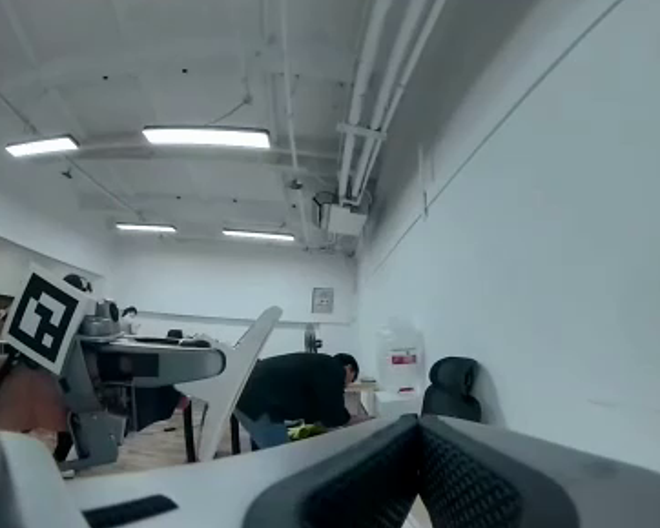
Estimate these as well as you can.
Operator: What's the distance from my viewpoint to the spot at (458, 226), in metres? Digits only.
Robot: 1.37
Operator: What's the distance from my viewpoint to the spot at (257, 405), in metres? Digits only.
Robot: 1.38
Operator: What's the distance from my viewpoint to the spot at (438, 150), in metres? Digits only.
Robot: 1.78
Operator: What's the distance from my viewpoint to the spot at (431, 337), in metres? Digits only.
Robot: 1.66
Operator: What's the distance from my viewpoint to the spot at (589, 188), in metres? Digits only.
Robot: 0.51
Operator: What's the distance from my viewpoint to the spot at (403, 279), in metres? Digits only.
Robot: 2.44
Operator: Depth of the spot at (496, 423) from the viewer, in metres? Digits only.
Robot: 0.82
